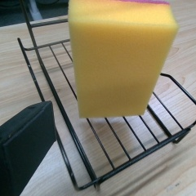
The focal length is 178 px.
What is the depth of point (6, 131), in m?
0.063
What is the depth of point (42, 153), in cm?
8.0
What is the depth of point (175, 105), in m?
0.256
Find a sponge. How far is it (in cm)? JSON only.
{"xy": [121, 57], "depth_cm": 12.4}
